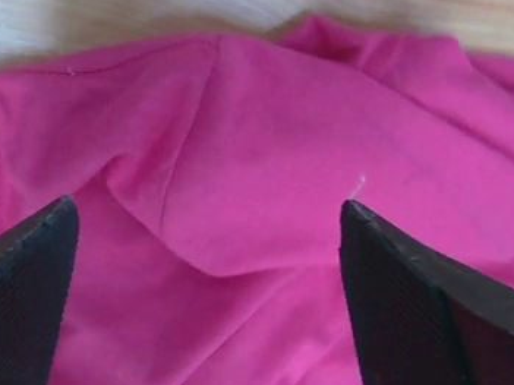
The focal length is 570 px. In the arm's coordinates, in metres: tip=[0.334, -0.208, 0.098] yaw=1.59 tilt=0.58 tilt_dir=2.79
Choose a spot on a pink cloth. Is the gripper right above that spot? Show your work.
Pink cloth: pixel (208, 152)
Going straight down, the gripper lands at: (173, 152)
Offset right in the picture: about 0.012 m
Offset up in the picture: about 0.000 m
Picture right, in the arm's axes = (cos(yaw), sin(yaw)) = (cos(1.59), sin(1.59)) = (-0.019, 1.000)
Picture up, in the arm's axes = (-sin(yaw), cos(yaw)) = (-1.000, -0.019)
Move = offset right * picture right + offset up * picture up = 0.012 * (-0.019, 1.000) + 0.000 * (-1.000, -0.019) = (0.000, 0.012) m
New position = tip + move = (0.334, -0.208) + (0.000, 0.012) = (0.334, -0.196) m
Length of the move = sqrt(0.000^2 + 0.012^2) = 0.012 m
Lined up (within 0.02 m)? 0.012 < 0.02, so yes
